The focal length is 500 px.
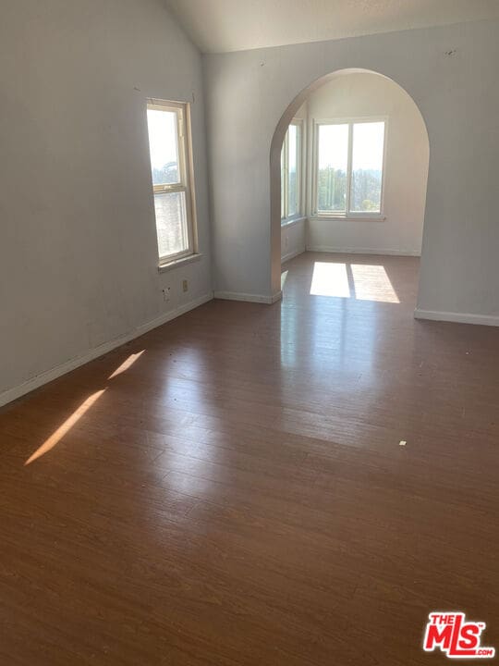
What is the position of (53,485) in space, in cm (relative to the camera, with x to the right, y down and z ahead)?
(-97, 75, 247)

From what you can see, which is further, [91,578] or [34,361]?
[34,361]

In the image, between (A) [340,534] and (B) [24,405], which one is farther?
(B) [24,405]

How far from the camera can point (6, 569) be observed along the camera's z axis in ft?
6.41

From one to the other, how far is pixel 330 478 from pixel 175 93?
387 centimetres

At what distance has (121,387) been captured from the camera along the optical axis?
3.55 m

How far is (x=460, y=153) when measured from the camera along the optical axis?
4422mm

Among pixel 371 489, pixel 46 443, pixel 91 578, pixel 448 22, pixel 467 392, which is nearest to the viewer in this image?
pixel 91 578

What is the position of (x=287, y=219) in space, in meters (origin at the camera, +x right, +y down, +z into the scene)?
(0.61, -1.80, 7.96)

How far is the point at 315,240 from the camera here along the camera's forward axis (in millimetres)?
8609

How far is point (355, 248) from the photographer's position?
8.39m

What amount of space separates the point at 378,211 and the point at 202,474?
6683 millimetres

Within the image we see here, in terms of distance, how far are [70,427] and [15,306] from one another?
3.05ft

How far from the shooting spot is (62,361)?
376 cm

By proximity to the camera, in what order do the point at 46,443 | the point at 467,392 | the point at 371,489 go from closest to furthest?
1. the point at 371,489
2. the point at 46,443
3. the point at 467,392

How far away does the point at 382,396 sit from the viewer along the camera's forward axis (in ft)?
11.0

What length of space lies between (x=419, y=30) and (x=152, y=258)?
3.03m

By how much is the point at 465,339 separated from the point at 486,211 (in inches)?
46.2

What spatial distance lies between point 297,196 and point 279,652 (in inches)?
295

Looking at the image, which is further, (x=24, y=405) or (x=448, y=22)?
(x=448, y=22)

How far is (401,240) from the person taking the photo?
812cm

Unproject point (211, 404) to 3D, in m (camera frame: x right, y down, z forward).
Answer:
(-0.25, 0.47, 3.26)

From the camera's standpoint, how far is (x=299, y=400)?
3.31 meters
